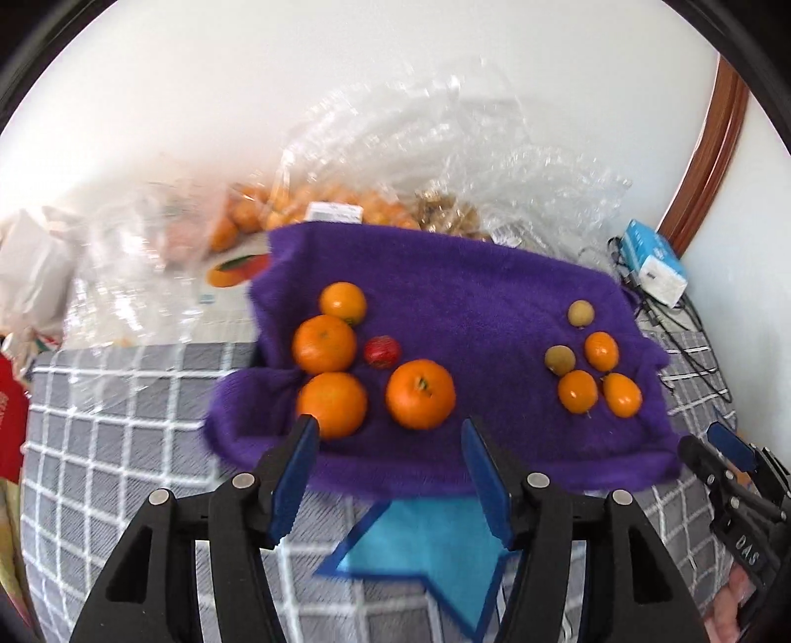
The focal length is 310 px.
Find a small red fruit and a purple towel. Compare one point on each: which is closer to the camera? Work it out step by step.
Small red fruit: at (380, 351), depth ~ 19.9 cm
Purple towel: at (479, 309), depth ~ 25.3 cm
Depths: 19.9 < 25.3
Closer: small red fruit
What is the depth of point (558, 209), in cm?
31.5
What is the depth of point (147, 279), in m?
0.196
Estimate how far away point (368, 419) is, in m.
0.186
